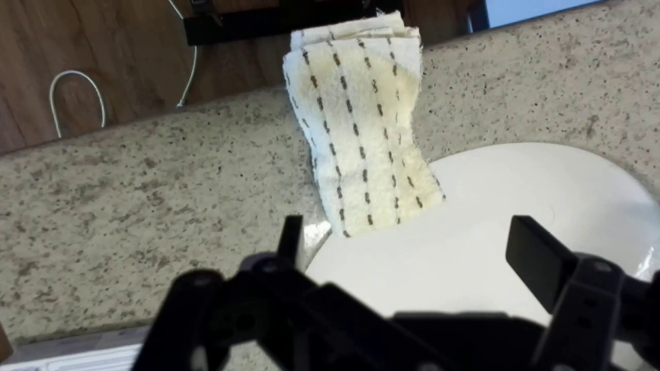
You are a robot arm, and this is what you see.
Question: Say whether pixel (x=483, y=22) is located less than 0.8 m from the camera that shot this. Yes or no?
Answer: no

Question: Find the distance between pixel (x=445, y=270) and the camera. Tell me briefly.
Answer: About 0.368 m.

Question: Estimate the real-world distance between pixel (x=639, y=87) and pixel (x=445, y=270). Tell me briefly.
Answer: Roughly 0.246 m in a straight line.

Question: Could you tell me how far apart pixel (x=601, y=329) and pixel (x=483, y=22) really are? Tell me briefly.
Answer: 1.216 m

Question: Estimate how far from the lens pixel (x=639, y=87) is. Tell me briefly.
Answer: 0.350 m from the camera.

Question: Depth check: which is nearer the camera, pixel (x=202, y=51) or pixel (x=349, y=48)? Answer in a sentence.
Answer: Pixel (x=349, y=48) is nearer the lens.

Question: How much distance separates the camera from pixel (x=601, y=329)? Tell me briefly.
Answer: Close to 0.078 m.

